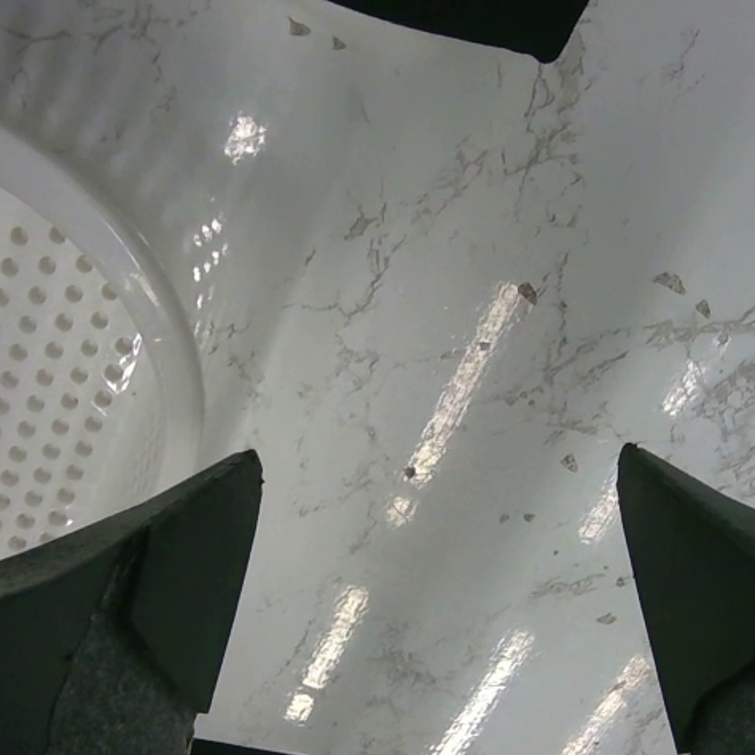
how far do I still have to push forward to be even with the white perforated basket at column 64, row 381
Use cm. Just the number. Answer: 6.9
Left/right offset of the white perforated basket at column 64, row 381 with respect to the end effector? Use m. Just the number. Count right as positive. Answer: -0.141
